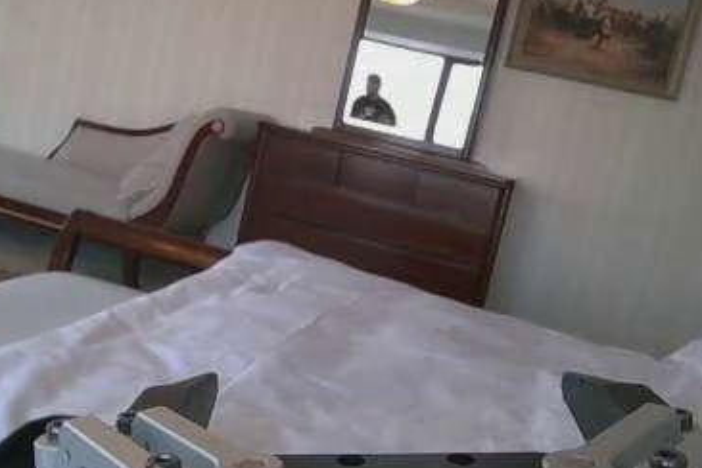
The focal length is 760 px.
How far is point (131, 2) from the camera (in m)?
3.949
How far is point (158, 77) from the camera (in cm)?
395.2
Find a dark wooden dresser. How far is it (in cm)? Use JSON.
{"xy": [417, 219], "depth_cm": 326.6}
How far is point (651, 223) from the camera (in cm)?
349.4
